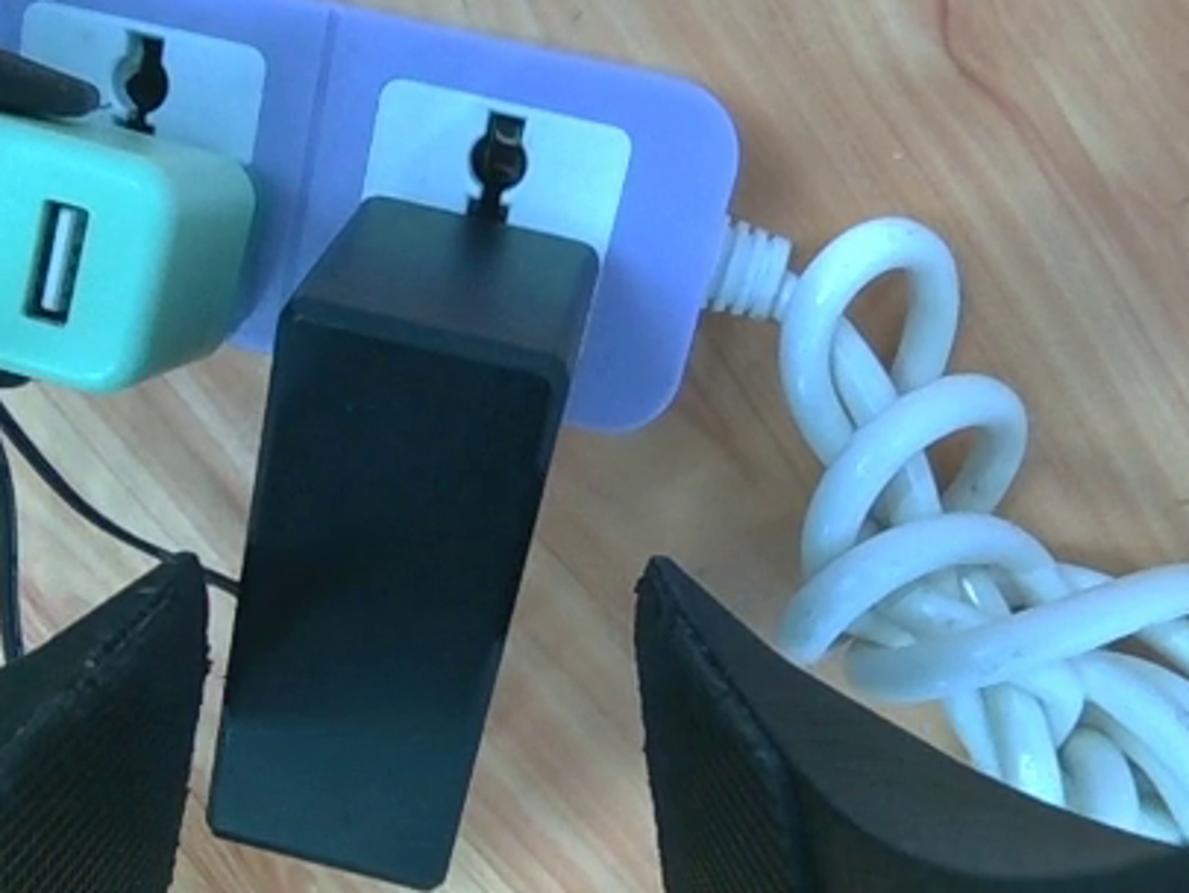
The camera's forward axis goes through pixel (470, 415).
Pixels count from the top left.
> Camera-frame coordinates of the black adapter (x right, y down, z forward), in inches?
(-0.1, -0.4, 5.0)
